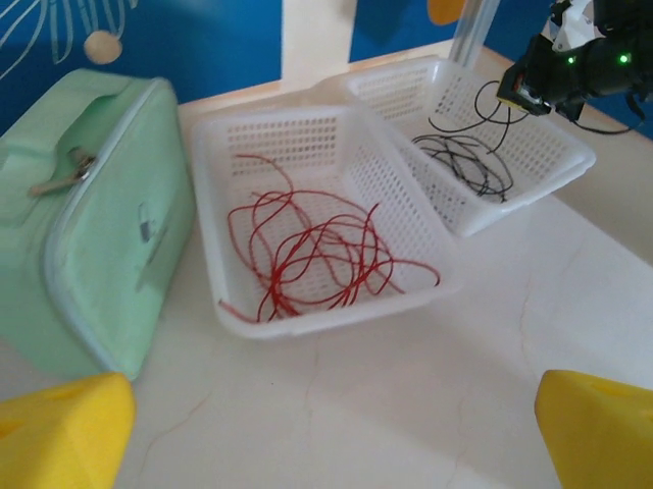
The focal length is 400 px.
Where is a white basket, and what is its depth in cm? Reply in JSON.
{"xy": [330, 148], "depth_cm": 63.6}
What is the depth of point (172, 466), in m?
0.38
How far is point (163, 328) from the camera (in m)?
0.46
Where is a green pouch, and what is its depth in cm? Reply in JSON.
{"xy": [98, 203], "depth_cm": 30.0}
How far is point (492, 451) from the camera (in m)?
0.41
